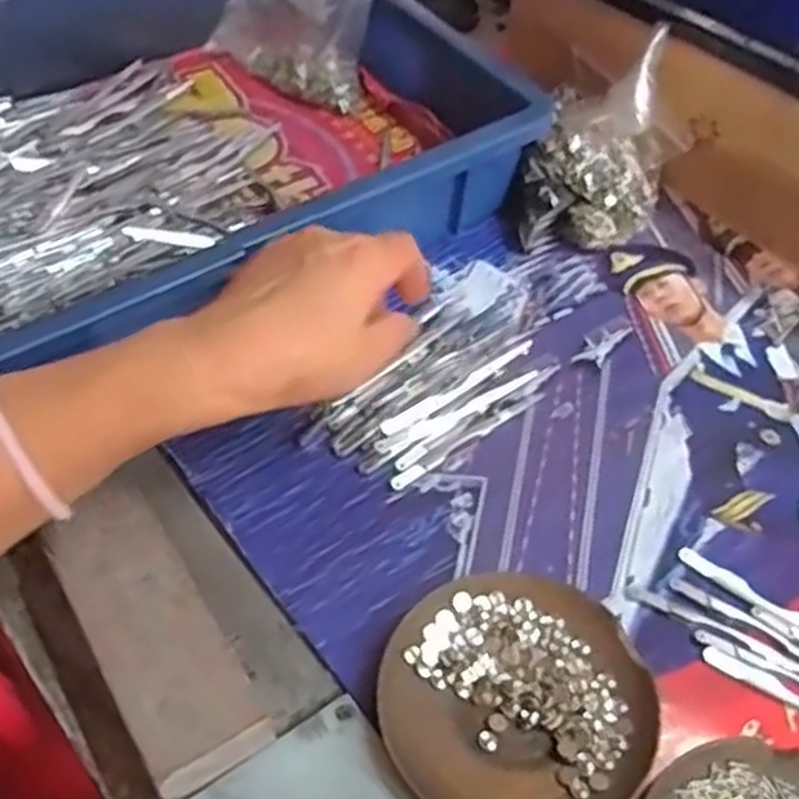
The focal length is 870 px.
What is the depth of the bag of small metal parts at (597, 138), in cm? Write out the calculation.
Opposite edges: (662, 24), (571, 244)
True span ≈ 14.5 cm
Span in the image = sqrt((662 - 571)^2 + (244 - 24)^2) = 238 px
Distance = focal length * true span / span in the image = 870 * 14.5 / 238 = 53.0 cm
